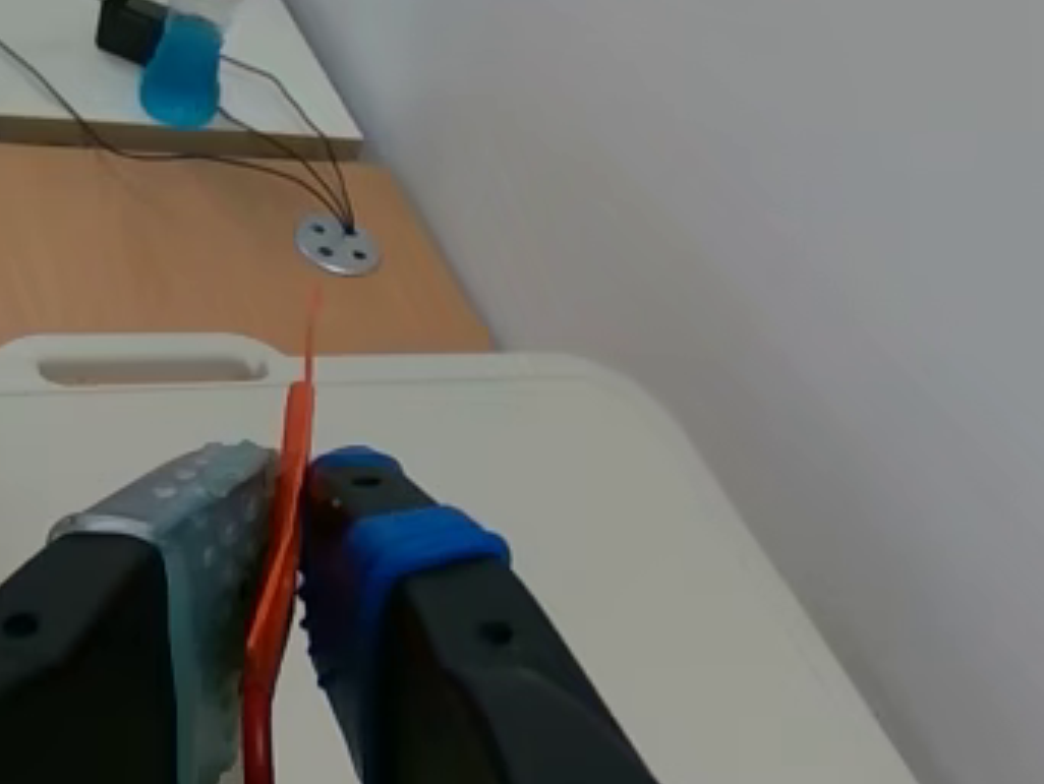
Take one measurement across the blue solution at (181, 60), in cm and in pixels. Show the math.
True size ≈ 9.3 cm
Edge pixels: (178, 126), (184, 14)
Size in pixels = √((184 − 178)² + (126 − 14)²) = 112 px
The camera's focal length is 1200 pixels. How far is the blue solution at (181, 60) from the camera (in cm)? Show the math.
Distance = focal length × true size ÷ size in pixels = 1200 × 9.3 ÷ 112 = 99.6 cm
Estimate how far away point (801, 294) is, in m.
0.721
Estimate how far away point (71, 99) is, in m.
1.003
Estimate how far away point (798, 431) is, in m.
0.731
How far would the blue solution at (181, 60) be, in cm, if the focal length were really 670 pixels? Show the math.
Distance = focal length × true size ÷ size in pixels = 670 × 9.3 ÷ 112 = 55.6 cm
